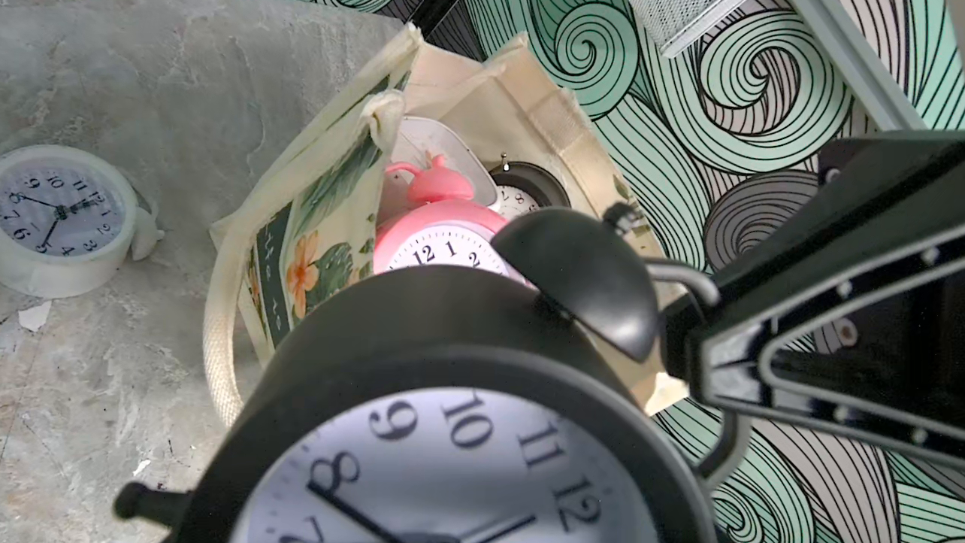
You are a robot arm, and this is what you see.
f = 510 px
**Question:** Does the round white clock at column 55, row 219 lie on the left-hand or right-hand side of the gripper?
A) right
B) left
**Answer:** B

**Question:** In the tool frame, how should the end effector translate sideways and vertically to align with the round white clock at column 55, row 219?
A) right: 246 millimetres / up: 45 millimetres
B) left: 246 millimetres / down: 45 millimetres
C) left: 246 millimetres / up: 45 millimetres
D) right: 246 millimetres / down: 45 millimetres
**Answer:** B

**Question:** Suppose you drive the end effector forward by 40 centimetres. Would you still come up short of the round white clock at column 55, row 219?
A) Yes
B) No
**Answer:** B

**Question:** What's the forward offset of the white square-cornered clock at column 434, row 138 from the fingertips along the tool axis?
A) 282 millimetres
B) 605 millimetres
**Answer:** A

